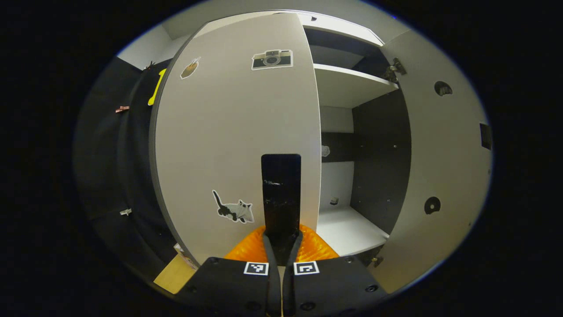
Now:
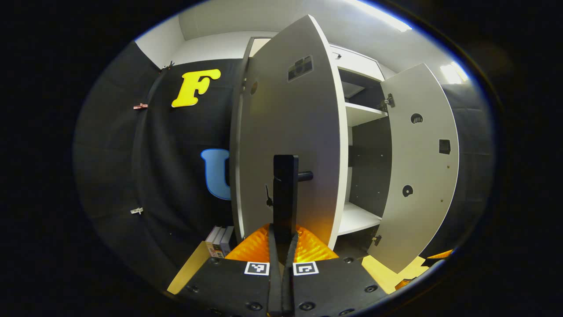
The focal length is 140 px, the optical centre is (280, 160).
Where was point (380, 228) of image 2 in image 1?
[384, 248]
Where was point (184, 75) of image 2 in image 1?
[160, 73]
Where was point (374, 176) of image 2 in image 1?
[383, 176]
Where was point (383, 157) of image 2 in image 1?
[397, 149]
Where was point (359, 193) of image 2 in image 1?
[362, 197]
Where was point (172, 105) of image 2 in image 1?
[148, 103]
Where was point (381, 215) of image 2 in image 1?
[389, 231]
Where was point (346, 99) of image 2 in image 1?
[342, 75]
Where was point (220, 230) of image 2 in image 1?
hidden
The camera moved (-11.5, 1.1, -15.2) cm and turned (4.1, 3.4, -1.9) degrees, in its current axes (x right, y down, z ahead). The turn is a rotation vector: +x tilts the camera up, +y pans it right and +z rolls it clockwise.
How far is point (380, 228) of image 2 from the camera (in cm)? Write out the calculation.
Match in image 1: (384, 248)
Lens distortion: too large to triangulate
Depth by eye ≈ 37.8 cm
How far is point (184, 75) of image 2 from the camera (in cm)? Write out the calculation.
Match in image 1: (160, 73)
Lens distortion: too large to triangulate
Depth by eye ≈ 60.0 cm
